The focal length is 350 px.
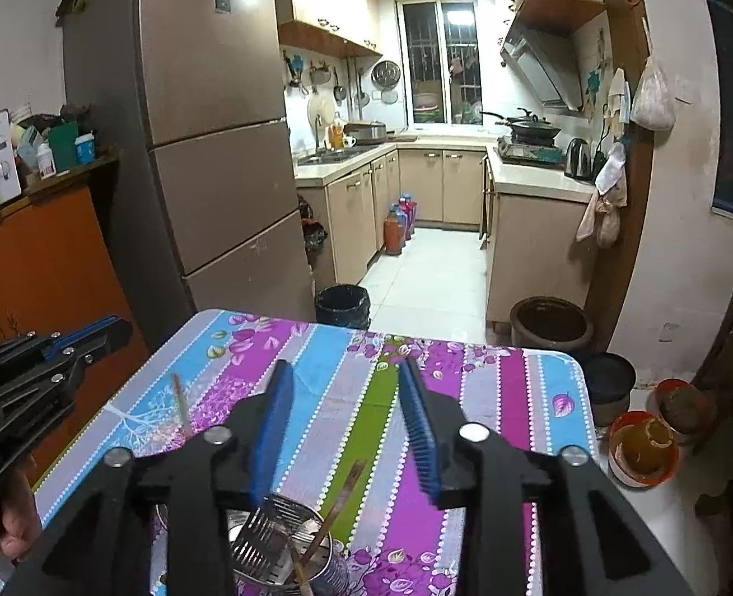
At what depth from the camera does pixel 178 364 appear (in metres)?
0.559

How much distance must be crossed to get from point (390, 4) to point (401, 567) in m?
3.714

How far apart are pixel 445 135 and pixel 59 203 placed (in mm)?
3002

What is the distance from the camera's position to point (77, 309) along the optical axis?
0.701 meters

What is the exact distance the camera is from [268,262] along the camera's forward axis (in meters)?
1.118

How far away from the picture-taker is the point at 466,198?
2.787 metres

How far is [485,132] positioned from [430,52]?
3.125 ft

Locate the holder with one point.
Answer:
(278,537)

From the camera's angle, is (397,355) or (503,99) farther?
(503,99)

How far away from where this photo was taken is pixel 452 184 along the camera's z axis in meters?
2.770

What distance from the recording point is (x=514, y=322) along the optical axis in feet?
4.335

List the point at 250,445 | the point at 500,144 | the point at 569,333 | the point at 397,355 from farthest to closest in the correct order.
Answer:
the point at 500,144, the point at 569,333, the point at 397,355, the point at 250,445

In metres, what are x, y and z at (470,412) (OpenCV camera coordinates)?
(0.146, 0.159, 0.446)

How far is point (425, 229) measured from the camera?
10.021 ft

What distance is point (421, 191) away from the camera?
9.484 feet

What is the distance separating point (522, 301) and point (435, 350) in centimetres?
104.3

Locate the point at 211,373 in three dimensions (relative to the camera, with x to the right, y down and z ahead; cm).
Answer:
(-26.4, 13.3, 54.0)

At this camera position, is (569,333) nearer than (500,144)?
Yes
